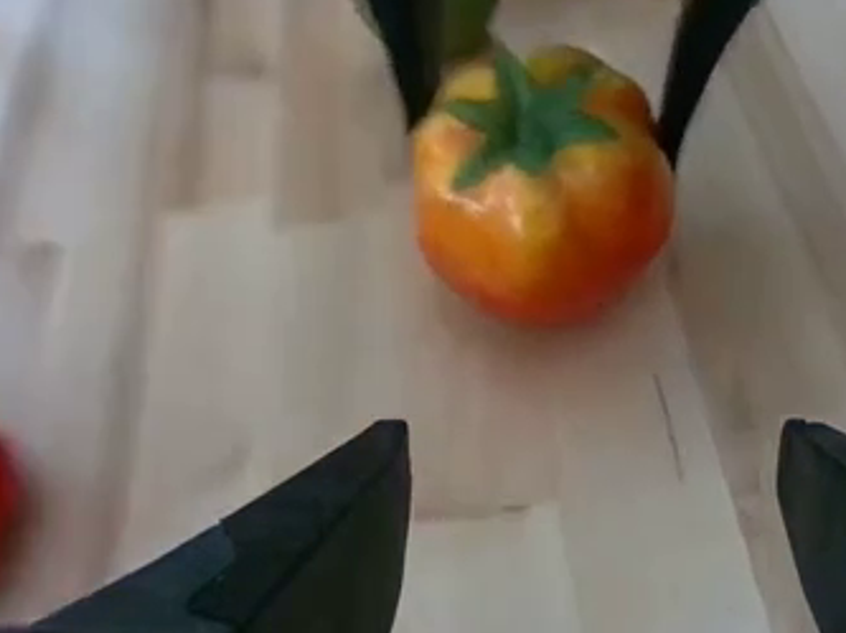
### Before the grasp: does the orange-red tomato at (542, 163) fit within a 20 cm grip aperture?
Yes

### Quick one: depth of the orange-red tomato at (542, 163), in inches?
8.6

